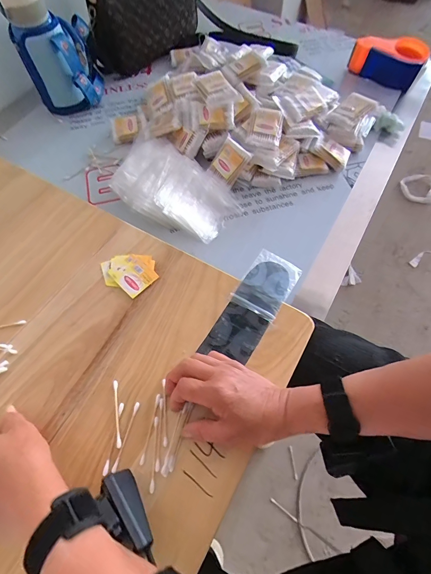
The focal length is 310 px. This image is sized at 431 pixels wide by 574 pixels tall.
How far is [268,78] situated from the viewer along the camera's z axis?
585mm

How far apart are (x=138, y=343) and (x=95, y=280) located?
11.8 centimetres

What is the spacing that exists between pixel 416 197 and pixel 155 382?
4.008ft

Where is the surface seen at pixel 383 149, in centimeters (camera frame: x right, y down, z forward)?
(34.5, -28.1, 63.6)

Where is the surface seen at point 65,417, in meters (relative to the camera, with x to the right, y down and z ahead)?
(-0.169, 0.147, 0.349)

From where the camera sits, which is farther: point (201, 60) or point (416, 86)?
point (416, 86)

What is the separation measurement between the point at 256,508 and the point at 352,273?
2.379 feet

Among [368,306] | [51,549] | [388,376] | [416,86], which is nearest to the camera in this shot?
[51,549]

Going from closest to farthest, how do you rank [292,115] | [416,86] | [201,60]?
[292,115] → [201,60] → [416,86]

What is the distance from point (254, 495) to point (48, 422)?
612 mm

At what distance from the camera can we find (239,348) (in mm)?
388

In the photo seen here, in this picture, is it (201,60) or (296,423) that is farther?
(201,60)

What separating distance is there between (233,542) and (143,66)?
113.3cm

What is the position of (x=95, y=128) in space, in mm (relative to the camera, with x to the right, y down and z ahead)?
(-249, -328, 643)

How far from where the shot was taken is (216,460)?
33.1 cm

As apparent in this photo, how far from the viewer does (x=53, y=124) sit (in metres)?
0.649

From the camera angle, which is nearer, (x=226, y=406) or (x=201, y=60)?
(x=226, y=406)

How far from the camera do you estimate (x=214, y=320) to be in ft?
1.340

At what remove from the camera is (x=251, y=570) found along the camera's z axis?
696 millimetres

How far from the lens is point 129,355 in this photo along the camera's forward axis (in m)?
0.382

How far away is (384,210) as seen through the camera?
111.2 centimetres

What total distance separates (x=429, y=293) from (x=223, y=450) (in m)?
0.961

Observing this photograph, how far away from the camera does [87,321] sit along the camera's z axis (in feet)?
1.332
